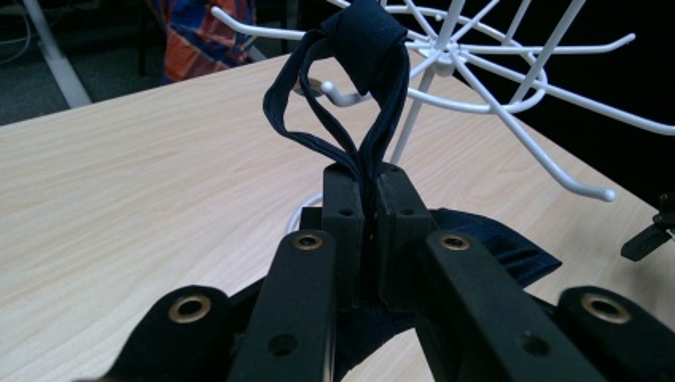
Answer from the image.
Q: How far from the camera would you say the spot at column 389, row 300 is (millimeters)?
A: 88 millimeters
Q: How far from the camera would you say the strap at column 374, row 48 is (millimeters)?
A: 99 millimeters
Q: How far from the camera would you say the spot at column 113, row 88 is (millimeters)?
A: 1359 millimeters
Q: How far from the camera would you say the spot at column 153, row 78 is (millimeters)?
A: 1441 millimeters
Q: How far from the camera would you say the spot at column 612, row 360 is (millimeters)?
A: 51 millimeters
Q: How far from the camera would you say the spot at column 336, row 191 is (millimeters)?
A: 95 millimeters
